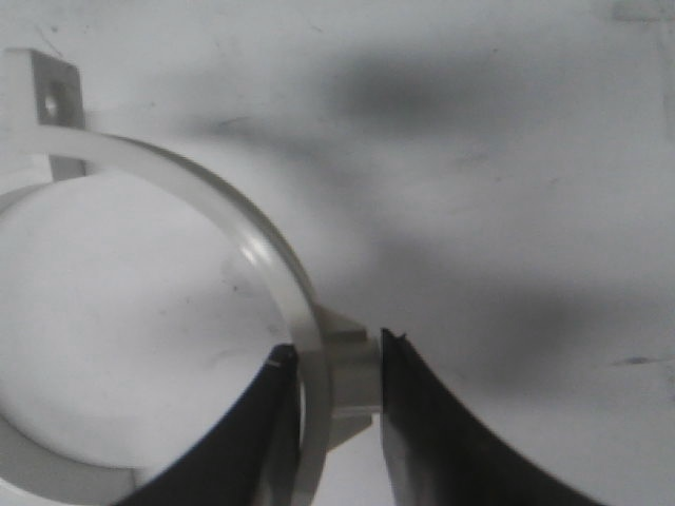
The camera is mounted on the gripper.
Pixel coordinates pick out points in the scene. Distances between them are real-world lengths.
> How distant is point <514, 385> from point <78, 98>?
17.0 cm
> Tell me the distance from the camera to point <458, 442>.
7.4 cm
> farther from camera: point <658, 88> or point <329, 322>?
point <658, 88>
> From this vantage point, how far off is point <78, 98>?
12.6 cm
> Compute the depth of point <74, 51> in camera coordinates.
17.5 cm
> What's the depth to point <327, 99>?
17.8 cm
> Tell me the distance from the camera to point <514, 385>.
19.5 cm
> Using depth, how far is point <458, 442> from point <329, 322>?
4.8 cm
